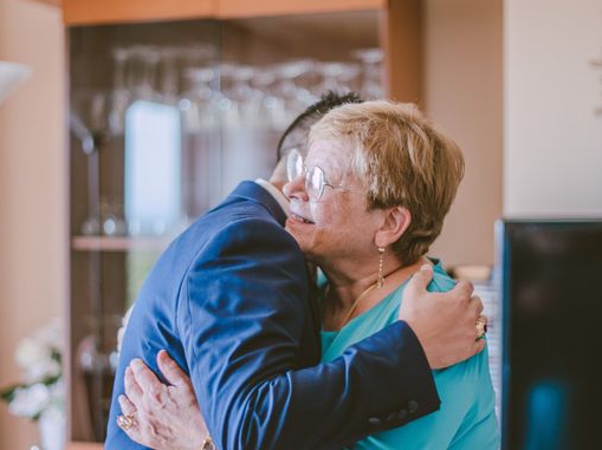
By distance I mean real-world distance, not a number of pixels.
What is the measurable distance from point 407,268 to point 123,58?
1636 mm

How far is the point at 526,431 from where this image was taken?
235 cm

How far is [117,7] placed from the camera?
2843 mm

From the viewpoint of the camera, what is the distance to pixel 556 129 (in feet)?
8.32

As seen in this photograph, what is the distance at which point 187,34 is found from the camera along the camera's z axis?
2843 millimetres

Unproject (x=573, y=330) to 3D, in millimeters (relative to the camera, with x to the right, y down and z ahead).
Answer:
(646, 250, 2318)

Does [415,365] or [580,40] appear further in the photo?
[580,40]

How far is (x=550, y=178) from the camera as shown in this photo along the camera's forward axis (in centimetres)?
255

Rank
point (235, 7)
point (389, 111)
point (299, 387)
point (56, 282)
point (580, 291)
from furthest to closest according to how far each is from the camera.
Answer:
point (56, 282) → point (235, 7) → point (580, 291) → point (389, 111) → point (299, 387)

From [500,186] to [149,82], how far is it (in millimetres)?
1130

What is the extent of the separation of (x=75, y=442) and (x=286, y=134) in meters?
1.55

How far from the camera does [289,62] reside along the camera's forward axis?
9.37 feet

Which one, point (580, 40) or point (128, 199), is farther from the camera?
point (128, 199)

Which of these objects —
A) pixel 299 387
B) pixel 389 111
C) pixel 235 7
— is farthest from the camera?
pixel 235 7

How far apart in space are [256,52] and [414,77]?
0.49 meters

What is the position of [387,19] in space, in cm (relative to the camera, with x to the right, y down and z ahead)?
(23, -56, 266)

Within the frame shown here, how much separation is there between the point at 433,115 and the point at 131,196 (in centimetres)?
98

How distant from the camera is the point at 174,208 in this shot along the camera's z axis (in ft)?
9.65

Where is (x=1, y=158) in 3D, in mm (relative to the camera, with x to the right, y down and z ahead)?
(-1077, -238, 3533)

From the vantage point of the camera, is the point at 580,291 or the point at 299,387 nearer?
the point at 299,387

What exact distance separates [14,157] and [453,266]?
64.8 inches

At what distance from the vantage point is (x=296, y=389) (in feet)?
3.94

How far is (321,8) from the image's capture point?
268cm
